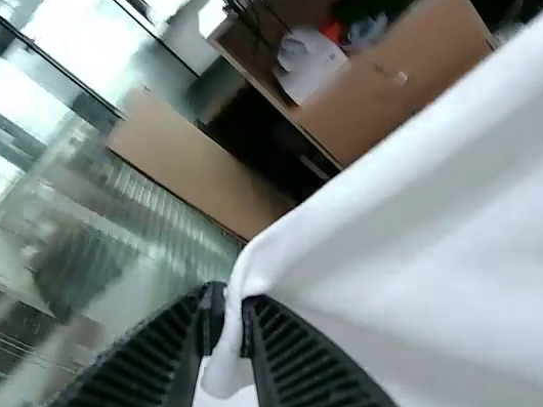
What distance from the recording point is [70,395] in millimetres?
81

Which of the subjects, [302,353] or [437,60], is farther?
[437,60]

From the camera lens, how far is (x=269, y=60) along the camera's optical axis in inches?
83.24

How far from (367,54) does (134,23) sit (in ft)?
6.088

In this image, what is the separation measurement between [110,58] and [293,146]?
4.111 feet

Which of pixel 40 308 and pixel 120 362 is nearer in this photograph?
pixel 120 362

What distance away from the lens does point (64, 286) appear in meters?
1.745

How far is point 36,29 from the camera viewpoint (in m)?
2.498

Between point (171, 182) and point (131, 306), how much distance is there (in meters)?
0.595

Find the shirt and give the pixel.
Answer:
[437,229]

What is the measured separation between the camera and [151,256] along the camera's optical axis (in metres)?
2.101

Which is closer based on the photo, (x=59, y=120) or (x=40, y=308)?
(x=40, y=308)

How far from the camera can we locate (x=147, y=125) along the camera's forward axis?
209.7 centimetres

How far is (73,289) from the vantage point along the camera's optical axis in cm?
176.3

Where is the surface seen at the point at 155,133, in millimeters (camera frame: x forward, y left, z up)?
(2121, 535, 320)

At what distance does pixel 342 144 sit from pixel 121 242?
1090mm

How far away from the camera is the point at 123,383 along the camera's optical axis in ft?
0.284

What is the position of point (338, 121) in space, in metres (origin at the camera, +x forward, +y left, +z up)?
(2.032, -0.290, 0.354)
